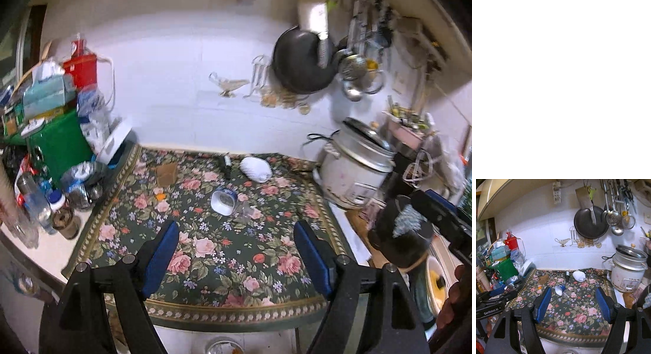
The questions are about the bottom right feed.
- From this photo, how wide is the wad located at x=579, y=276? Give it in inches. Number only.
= 4.2
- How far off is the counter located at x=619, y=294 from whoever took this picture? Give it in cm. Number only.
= 45.6
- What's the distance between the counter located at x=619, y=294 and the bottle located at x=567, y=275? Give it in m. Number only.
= 0.426
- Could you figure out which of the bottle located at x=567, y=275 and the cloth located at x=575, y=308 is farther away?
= bottle
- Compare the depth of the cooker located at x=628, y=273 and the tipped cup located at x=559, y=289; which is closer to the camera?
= cooker
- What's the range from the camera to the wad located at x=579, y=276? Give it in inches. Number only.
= 24.3
